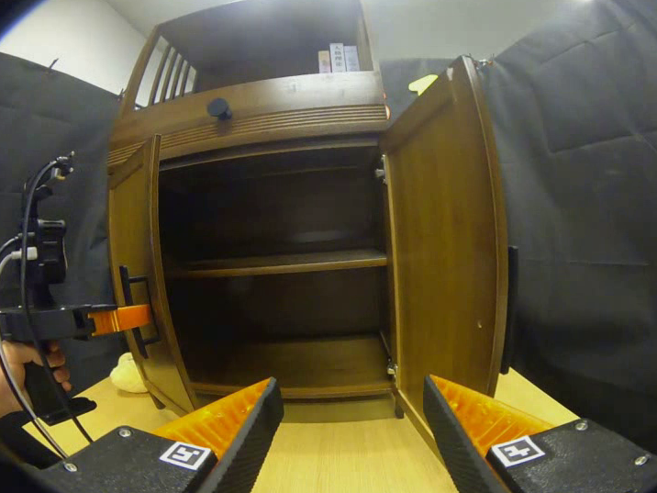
Out of pixel (241, 452) and pixel (295, 374), closest to the camera is pixel (241, 452).
Relative to the camera, pixel (391, 285) sits at a depth of 44.2cm.
Comparing pixel (259, 389) with pixel (559, 314), the object at greater depth is pixel (559, 314).
As the crow flies, pixel (241, 452) to pixel (259, 389) is 5.3cm.
